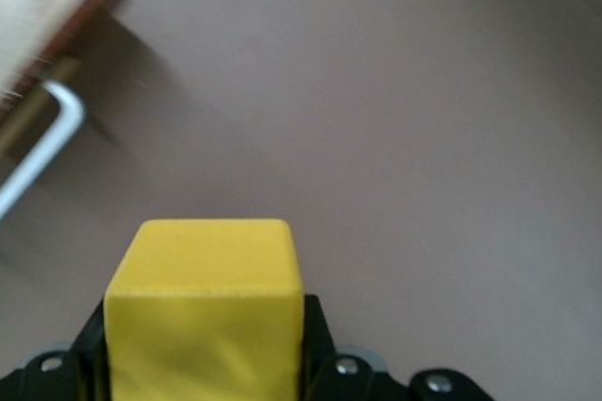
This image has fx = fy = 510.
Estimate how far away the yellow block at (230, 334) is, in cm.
12.9
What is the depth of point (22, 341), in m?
0.523
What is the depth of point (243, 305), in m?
0.124
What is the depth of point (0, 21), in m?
0.377
